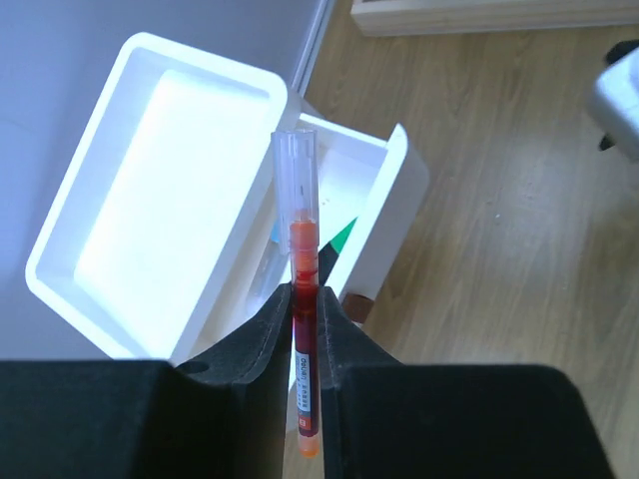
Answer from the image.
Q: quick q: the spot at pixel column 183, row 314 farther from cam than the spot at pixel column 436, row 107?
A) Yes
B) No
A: B
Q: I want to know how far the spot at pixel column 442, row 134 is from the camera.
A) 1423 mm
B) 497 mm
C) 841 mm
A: B
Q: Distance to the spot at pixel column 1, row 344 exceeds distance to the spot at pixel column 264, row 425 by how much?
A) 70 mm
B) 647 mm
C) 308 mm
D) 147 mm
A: C
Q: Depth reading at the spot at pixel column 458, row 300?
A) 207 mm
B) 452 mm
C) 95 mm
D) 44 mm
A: B
